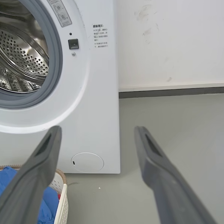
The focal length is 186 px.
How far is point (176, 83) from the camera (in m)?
1.068
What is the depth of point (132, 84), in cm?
110.0
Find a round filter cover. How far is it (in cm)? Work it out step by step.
Pixel: (87, 162)
Endpoints: (71, 162), (103, 162)
Apparent span = 103 - 71 = 32 px
True span ≈ 11.2 cm
Depth = focal length * true span / apparent span = 186 * 11.2 / 32 = 65.1 cm
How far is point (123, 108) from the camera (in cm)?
106.6
